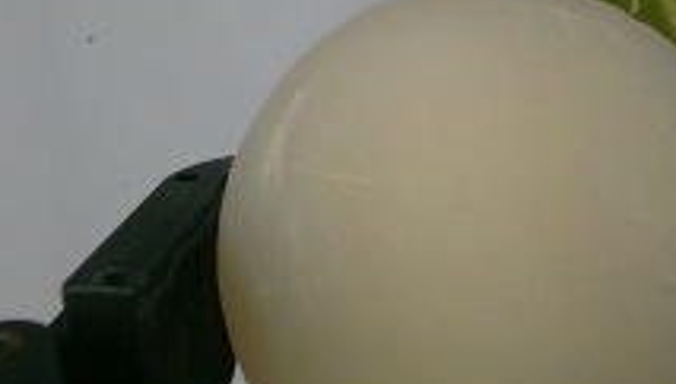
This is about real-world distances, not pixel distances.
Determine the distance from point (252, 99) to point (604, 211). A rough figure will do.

6 inches.

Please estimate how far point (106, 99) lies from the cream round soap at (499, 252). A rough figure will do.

6 inches.

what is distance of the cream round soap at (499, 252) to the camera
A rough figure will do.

3 inches.

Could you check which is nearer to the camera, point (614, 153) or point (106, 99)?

Point (614, 153).

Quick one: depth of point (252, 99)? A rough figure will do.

8 inches.

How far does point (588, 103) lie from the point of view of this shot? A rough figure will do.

3 inches.

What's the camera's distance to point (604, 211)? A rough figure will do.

3 inches.

